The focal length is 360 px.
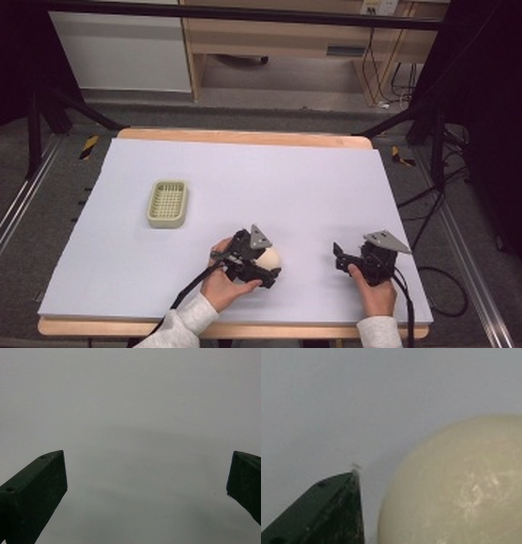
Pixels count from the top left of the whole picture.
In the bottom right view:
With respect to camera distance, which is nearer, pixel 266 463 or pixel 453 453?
pixel 453 453

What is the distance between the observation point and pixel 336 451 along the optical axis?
13.6 centimetres

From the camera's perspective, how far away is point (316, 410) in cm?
14.7

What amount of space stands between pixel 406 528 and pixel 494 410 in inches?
2.75

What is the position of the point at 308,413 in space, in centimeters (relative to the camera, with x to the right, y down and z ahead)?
(-3.1, -1.2, 14.7)

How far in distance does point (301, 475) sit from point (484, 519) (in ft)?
0.244

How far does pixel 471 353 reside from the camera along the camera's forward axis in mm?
151

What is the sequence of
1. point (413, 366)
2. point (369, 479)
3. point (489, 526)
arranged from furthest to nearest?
point (413, 366), point (369, 479), point (489, 526)

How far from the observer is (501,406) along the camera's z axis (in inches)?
5.36

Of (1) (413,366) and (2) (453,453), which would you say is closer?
(2) (453,453)

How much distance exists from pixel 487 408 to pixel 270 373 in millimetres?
89

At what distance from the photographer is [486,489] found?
85mm

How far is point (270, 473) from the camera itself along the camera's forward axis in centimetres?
13.6

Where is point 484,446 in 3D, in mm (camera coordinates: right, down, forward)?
(25, 0, 92)

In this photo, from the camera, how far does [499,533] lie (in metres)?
0.079

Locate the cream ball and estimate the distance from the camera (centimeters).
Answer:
(507,543), 7.8 centimeters

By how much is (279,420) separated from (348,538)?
76mm

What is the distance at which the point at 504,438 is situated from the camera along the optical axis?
93 mm
